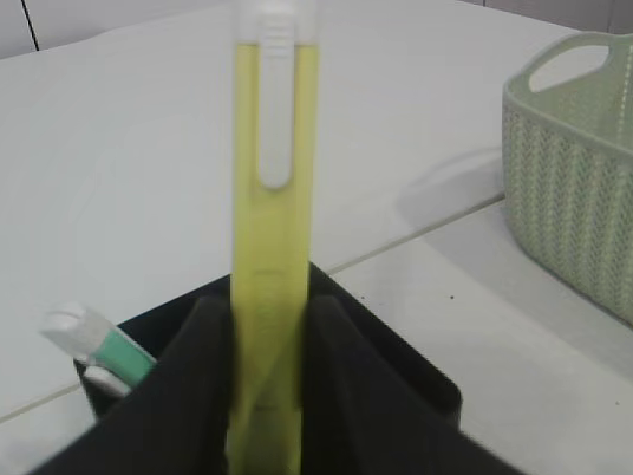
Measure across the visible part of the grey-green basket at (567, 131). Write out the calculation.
Physical span ≈ 13.4 cm
Opposite edges: (568, 38), (568, 282)
Apparent span = 282 − 38 = 244 px
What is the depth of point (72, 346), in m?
0.148
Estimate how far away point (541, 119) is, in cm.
26.8
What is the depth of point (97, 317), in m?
0.151
